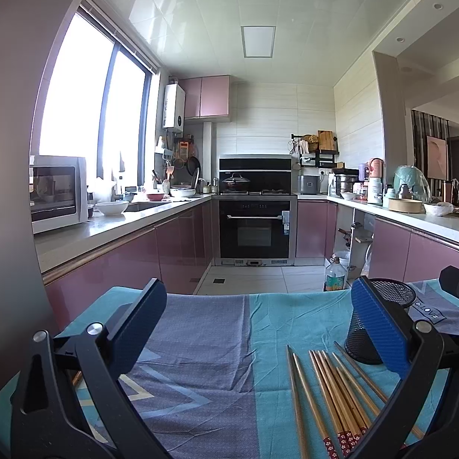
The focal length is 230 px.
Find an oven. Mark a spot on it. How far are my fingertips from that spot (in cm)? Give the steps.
Where the fingertips would meet: at (256, 273), depth ≈ 13.1 cm
Oven: at (253, 228), depth ≈ 247.5 cm
Forward = object depth - fingertip depth = 247.5 - 13.1 = 234.4 cm
Right of the fingertips ≈ -4.3 cm
Down from the fingertips ≈ 12.2 cm
Total distance = √(forward² + right² + down²) = √(234.4² + (-4.3)² + 12.2²) = 234.8 cm
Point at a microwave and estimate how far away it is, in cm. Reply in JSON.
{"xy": [70, 206], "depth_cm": 60.2}
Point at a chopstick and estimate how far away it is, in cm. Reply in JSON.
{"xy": [292, 380], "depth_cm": 21.2}
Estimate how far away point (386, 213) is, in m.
1.143
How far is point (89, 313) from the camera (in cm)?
29.6
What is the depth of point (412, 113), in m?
2.784
